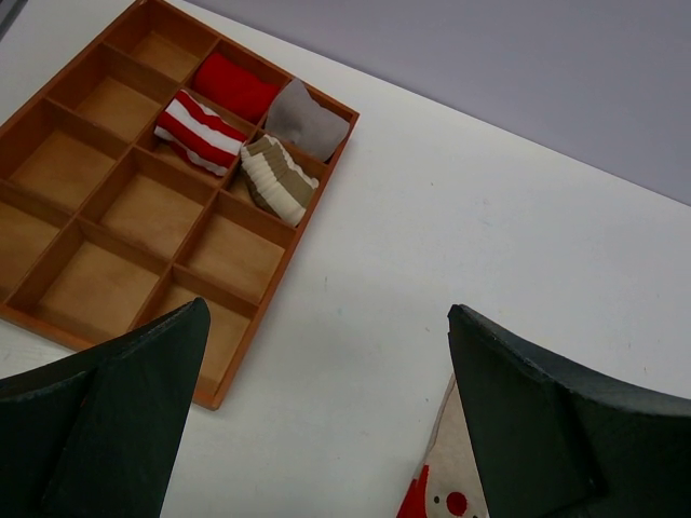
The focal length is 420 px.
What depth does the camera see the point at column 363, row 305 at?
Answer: 45.3 cm
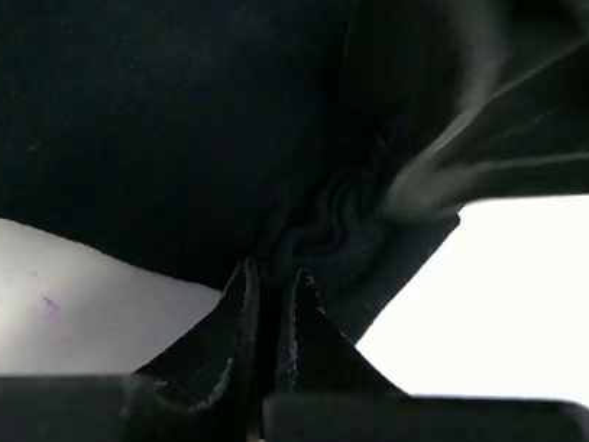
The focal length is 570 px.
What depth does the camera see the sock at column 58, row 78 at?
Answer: 12.8 cm
